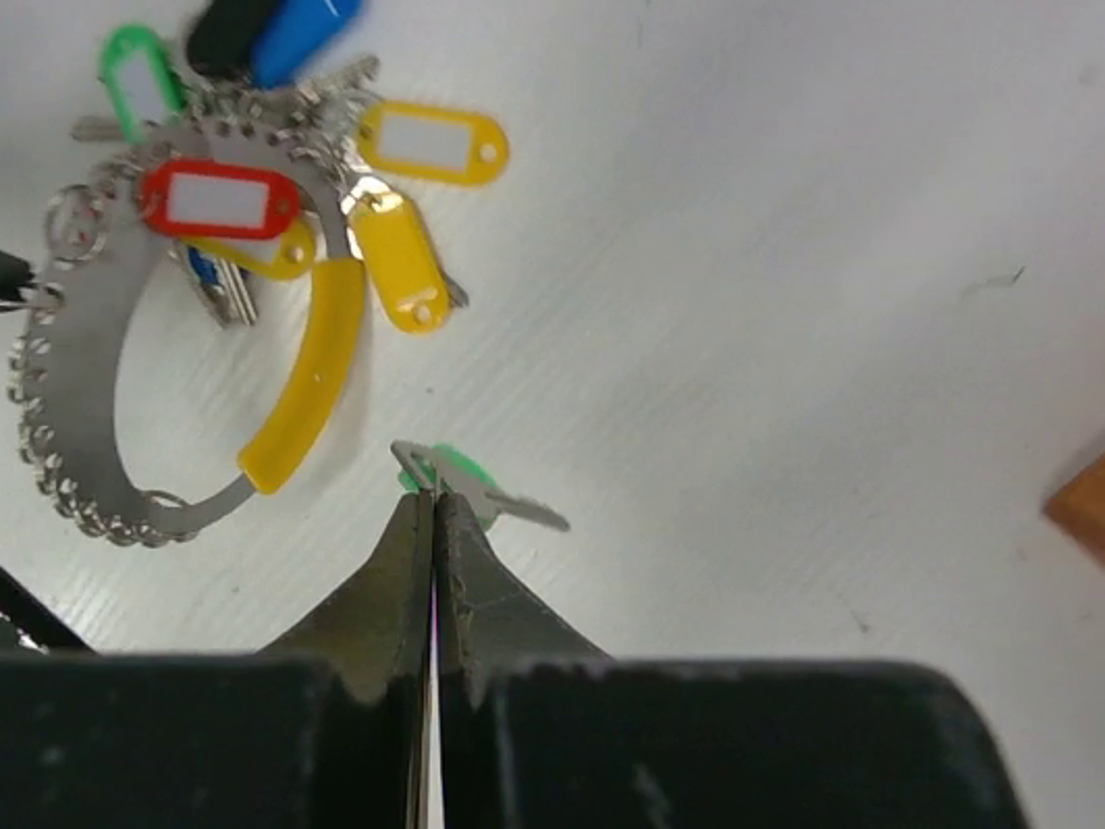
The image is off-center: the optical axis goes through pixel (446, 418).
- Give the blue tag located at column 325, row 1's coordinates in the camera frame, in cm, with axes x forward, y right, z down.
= 25.2, -3.8, -13.1
